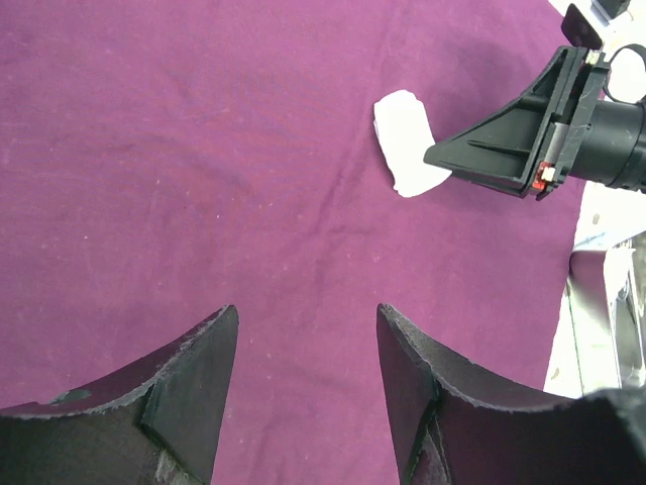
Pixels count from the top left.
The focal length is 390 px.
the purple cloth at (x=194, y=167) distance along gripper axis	12.1 cm.
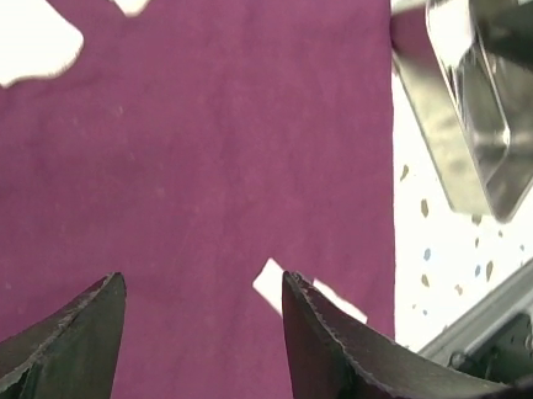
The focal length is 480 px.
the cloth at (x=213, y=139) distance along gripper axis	15.9 cm.
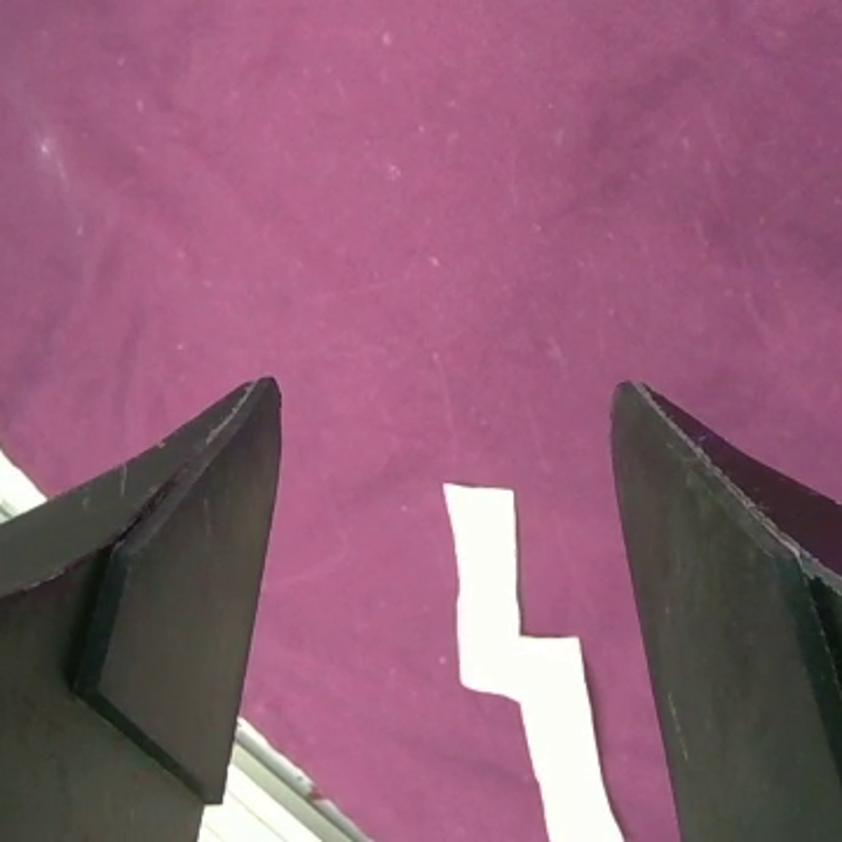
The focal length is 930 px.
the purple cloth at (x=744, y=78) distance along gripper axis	9.4 cm.
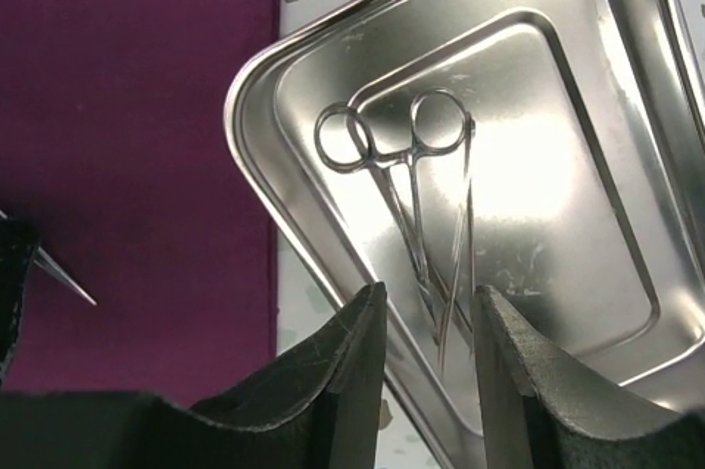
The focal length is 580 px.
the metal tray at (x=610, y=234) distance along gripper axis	9.0 cm.
